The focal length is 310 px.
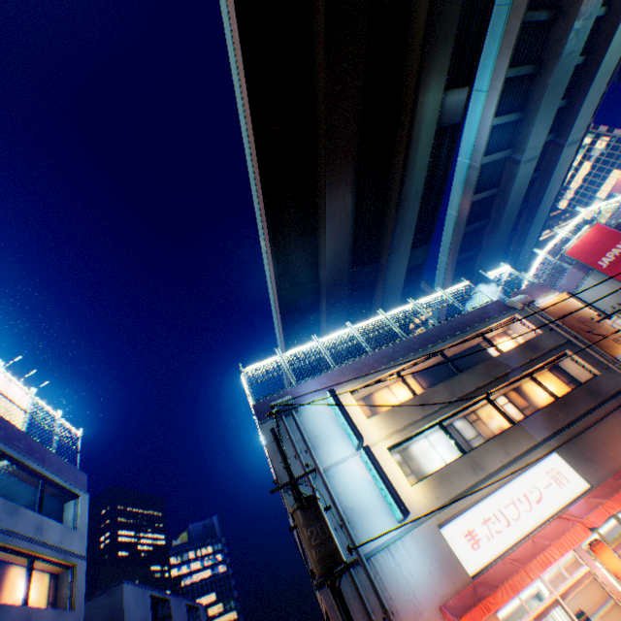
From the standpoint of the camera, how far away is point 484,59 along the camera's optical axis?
2403 centimetres

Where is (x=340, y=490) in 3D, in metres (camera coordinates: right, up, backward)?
(1.11, -6.78, -11.69)

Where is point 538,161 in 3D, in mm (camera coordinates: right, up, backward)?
(22855, 14960, -31188)

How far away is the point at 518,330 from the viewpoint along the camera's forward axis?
18188mm

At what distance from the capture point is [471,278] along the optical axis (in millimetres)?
39406

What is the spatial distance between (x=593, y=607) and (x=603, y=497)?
12.1 ft

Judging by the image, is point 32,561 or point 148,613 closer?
point 32,561

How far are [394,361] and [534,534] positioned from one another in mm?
8015

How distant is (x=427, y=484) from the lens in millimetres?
11719

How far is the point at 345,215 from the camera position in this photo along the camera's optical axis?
24453 mm

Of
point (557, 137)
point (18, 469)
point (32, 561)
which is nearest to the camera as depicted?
point (32, 561)

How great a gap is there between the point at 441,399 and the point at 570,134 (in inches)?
1190

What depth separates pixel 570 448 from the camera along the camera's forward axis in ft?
41.8

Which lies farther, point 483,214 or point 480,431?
point 483,214

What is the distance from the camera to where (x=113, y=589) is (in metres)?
17.6

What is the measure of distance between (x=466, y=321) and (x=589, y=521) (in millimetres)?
9937

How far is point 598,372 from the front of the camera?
14977 millimetres

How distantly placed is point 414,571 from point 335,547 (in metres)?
4.41

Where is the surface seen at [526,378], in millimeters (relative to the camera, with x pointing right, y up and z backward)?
(11147, -3532, -16031)

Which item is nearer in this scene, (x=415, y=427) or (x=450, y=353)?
(x=415, y=427)

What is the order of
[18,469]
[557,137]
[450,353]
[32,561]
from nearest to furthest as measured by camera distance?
[32,561]
[18,469]
[450,353]
[557,137]

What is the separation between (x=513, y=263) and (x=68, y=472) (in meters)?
46.6

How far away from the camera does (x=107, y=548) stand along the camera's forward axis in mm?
62500
